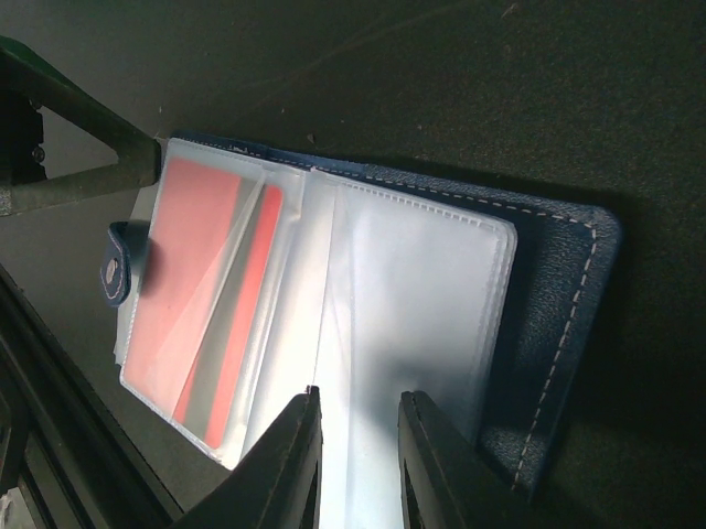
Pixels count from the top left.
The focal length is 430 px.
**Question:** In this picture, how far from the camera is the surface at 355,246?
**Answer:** 0.105 m

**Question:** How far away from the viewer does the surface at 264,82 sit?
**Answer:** 0.145 m

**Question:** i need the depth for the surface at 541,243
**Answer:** 0.086 m

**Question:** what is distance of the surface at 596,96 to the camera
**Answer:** 0.085 m

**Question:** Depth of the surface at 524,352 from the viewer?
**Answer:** 0.086 m

